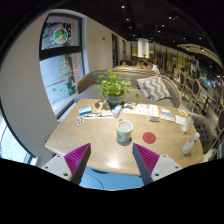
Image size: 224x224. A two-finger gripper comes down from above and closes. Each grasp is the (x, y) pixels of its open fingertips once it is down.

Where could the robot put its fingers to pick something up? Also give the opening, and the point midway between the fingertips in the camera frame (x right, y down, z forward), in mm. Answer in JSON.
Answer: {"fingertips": [[115, 130], [132, 133]], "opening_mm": 90, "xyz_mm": [63, 108, 454]}

